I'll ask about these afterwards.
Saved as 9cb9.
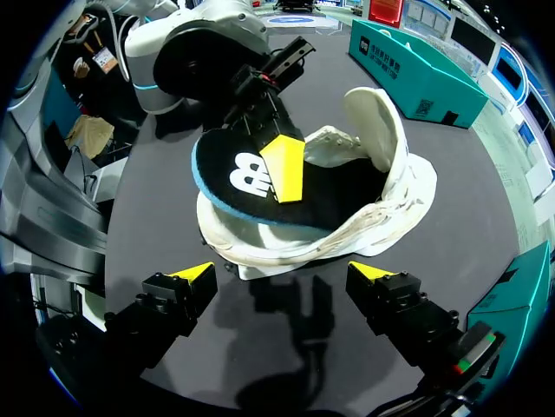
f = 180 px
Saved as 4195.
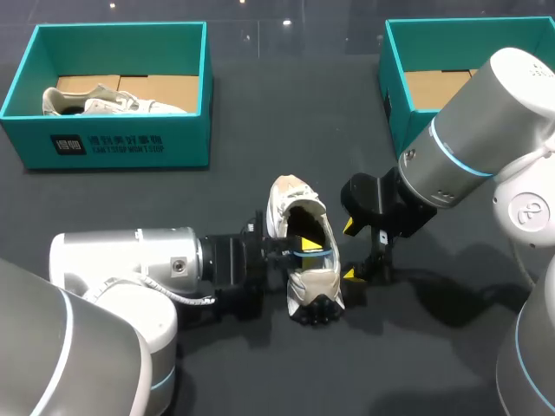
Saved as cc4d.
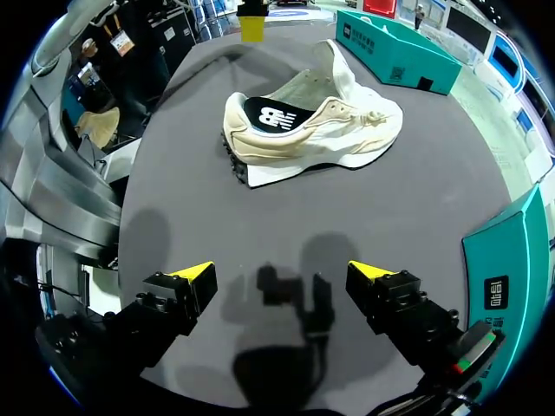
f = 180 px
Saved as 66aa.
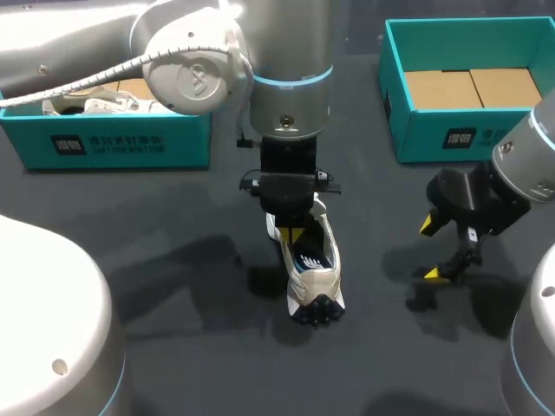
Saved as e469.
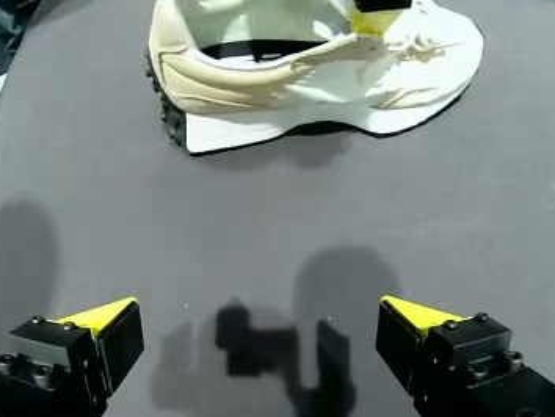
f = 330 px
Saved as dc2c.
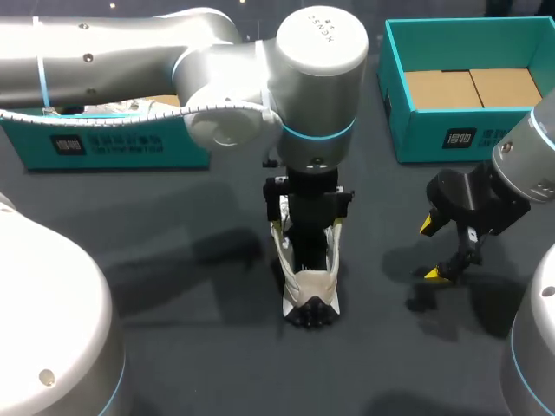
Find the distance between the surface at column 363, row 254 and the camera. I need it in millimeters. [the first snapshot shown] Approximately 195 millimeters.
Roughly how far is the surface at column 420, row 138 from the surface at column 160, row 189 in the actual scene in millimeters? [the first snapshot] Best guess: 488 millimeters.
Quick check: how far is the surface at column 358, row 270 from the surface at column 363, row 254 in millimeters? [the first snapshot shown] Around 120 millimeters.
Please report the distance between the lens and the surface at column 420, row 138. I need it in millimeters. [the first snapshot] It's about 275 millimeters away.
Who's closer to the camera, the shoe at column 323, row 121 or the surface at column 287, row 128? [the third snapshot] The shoe at column 323, row 121 is in front.
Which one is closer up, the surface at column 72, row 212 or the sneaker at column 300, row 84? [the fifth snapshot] The sneaker at column 300, row 84 is closest.
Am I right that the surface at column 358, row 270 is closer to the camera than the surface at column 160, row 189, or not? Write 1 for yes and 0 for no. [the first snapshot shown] 1
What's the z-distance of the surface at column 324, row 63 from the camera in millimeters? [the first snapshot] 406 millimeters, roughly.
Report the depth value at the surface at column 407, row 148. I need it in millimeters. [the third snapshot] Roughly 268 millimeters.
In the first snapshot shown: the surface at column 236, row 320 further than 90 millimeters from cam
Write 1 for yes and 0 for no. 1
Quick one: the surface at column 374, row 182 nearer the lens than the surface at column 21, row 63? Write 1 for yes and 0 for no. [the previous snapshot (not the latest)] 1
